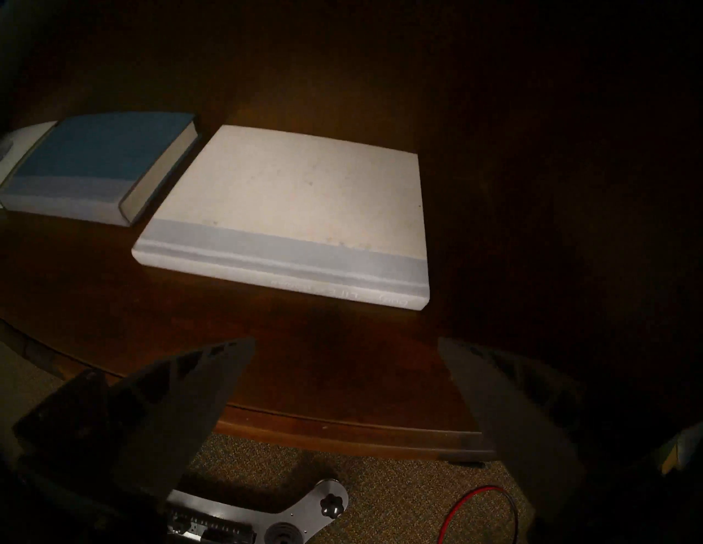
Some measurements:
From the image, the width of the plain white book near (272, 208) is estimated at 0.24 metres.
By my estimate, the skewed blue hardcover book near (98, 169) is 0.22 metres from the camera.
A string stretched from the skewed blue hardcover book near (98, 169) to the plain white book near (272, 208) would measure 0.19 metres.
